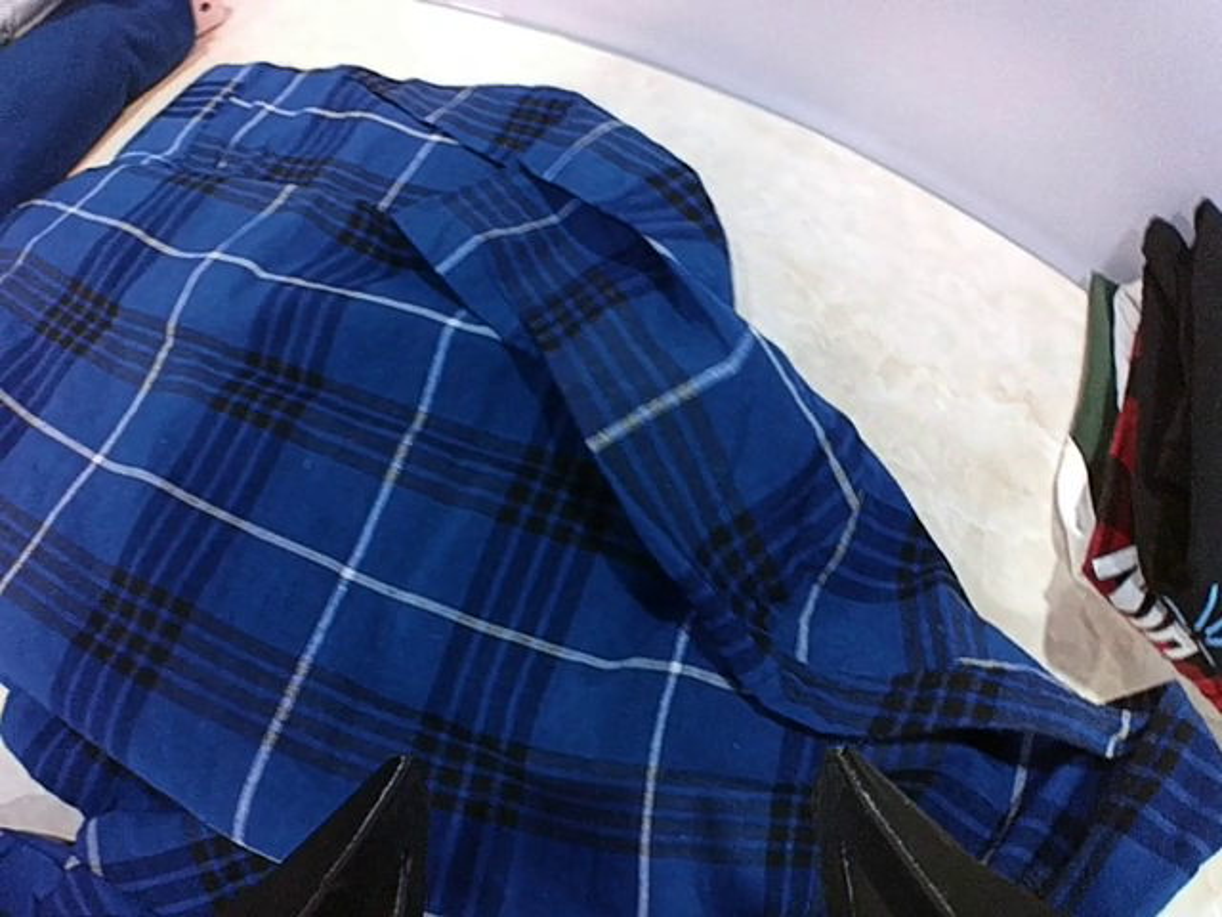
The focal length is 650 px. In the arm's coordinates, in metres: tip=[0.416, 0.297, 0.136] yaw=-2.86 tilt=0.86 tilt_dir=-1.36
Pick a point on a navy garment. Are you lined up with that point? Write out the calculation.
Navy garment: pixel (409, 449)
Spot straight below the gripper: (591, 764)
Offset right in the picture: about -0.066 m
Offset up in the picture: about 0.109 m
Picture right, in the arm's axes = (cos(yaw), sin(yaw)) = (cos(-2.86), sin(-2.86)) = (-0.961, -0.278)
Picture up, in the arm's axes = (-sin(yaw), cos(yaw)) = (0.278, -0.961)
Move = offset right * picture right + offset up * picture up = -0.066 * (-0.961, -0.278) + 0.109 * (0.278, -0.961) = (0.094, -0.086) m
Target = tip + move = (0.416, 0.297) + (0.094, -0.086) = (0.510, 0.211) m
Distance to move = sqrt(0.094^2 + (-0.086)^2) = 0.127 m
Lined up (within 0.02 m)? 0.127 >= 0.02, so no
